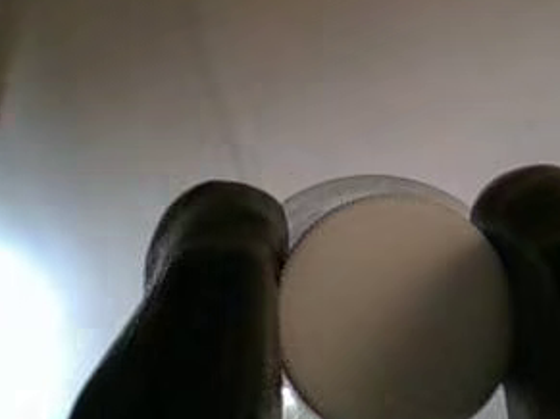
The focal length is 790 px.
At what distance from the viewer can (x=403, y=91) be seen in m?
0.593

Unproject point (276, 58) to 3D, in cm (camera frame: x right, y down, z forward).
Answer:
(-0.3, -11.7, 61.1)

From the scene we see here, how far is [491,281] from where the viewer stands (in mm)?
86

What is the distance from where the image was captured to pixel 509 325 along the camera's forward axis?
0.278ft

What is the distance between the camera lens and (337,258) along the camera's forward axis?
0.289 ft

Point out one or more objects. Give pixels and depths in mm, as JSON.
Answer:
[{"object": "pale cap", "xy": [393, 312], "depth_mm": 86}]

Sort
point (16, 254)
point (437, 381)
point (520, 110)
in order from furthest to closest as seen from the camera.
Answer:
point (16, 254)
point (520, 110)
point (437, 381)

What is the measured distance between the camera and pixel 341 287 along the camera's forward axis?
0.286ft

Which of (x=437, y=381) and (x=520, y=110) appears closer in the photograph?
(x=437, y=381)

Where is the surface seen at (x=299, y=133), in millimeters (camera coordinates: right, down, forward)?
(16, -60, 622)

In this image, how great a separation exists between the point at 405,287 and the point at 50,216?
25.56 inches

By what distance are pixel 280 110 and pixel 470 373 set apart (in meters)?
0.545

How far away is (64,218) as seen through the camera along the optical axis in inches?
27.42

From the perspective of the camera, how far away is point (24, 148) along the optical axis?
69.5 centimetres

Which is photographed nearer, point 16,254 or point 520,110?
point 520,110

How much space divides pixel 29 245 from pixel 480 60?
0.420 meters

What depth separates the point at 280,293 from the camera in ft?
0.292
